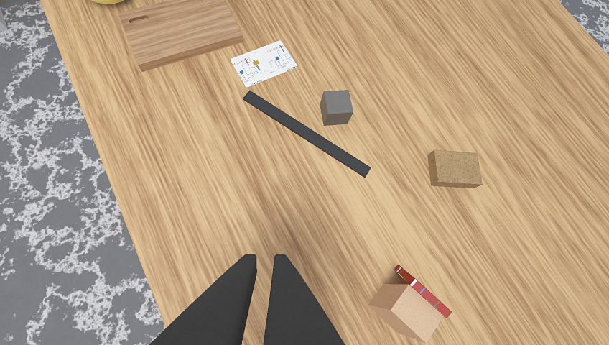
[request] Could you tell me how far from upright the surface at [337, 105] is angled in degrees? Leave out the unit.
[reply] 90
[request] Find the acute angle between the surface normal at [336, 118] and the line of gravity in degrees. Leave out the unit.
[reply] 90
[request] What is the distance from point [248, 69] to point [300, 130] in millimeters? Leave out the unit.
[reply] 123
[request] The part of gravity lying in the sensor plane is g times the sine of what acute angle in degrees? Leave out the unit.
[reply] 20
